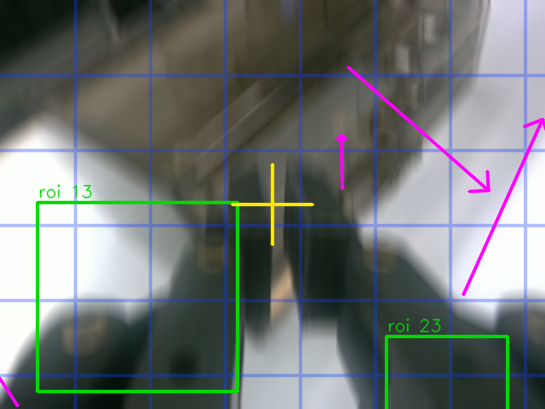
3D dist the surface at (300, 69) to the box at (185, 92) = 11.7 cm.
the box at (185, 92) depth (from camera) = 22.5 cm.
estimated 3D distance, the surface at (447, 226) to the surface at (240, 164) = 13.5 cm.
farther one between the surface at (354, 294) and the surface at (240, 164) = The surface at (240, 164).
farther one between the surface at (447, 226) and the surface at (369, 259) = The surface at (447, 226).
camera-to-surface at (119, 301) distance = 20.5 cm.
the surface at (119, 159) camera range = 12.1 cm.
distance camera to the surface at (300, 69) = 12.9 cm.
